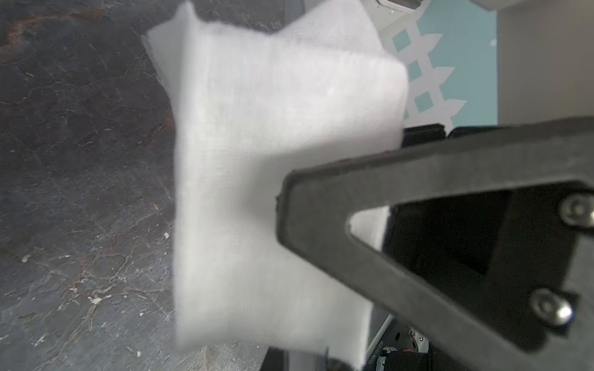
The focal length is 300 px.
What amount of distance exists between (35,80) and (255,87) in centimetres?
23.6

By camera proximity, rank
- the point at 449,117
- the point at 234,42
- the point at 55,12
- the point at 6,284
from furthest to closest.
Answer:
the point at 449,117 → the point at 55,12 → the point at 6,284 → the point at 234,42

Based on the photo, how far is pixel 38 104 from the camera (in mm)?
214

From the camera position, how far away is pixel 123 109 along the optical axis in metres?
0.26

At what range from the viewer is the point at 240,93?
69 mm

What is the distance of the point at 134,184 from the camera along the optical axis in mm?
245

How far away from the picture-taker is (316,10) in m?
0.07

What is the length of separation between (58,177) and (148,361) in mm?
140

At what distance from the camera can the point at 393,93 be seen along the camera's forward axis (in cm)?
7.9

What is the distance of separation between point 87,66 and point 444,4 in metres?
0.55

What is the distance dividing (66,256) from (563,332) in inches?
10.05

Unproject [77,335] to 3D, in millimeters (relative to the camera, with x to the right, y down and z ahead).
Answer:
(-143, 92, 193)

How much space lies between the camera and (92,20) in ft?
0.84

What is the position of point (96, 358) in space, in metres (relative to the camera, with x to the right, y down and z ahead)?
(-0.134, 0.109, 0.196)

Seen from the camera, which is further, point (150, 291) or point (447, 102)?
point (447, 102)

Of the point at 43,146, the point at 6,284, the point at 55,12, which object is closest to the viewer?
the point at 6,284

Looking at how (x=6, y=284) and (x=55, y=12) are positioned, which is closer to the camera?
(x=6, y=284)

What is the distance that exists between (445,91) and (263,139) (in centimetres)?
57.8

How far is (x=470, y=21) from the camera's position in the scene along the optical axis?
50.5cm

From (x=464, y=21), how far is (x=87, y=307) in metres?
0.63

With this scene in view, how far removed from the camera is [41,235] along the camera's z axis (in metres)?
0.20

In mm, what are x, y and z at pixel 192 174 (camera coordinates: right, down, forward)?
(-25, -2, 70)
